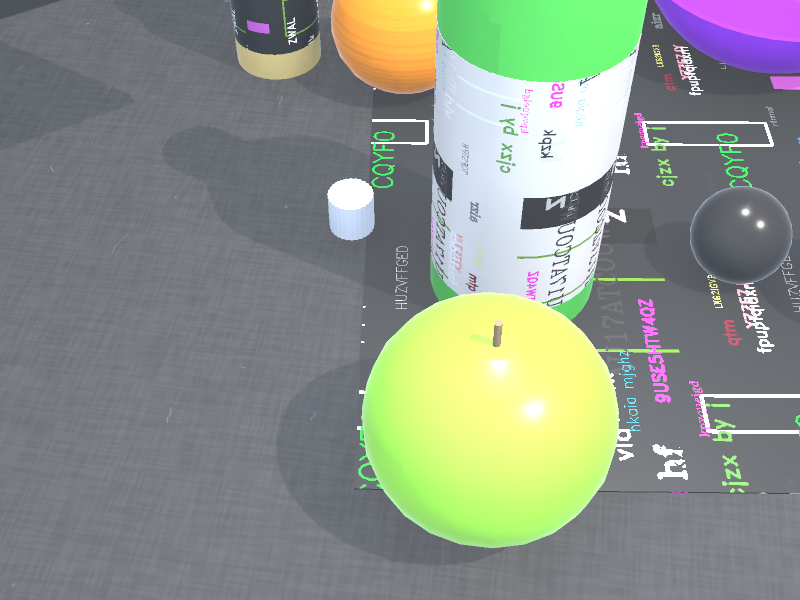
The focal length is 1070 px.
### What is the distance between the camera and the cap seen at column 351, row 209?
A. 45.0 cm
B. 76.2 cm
A.

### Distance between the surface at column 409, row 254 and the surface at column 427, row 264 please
1.0 cm.

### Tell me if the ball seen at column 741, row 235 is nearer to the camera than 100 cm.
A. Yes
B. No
A.

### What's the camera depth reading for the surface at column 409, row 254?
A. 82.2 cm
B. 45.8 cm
B.

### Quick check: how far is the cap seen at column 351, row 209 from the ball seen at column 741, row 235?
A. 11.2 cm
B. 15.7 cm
B.

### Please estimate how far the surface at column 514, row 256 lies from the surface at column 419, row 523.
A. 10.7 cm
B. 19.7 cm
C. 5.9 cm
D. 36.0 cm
A.

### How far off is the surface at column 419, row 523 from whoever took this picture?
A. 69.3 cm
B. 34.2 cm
B.

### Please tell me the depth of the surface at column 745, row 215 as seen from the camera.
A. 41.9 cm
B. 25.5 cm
A.

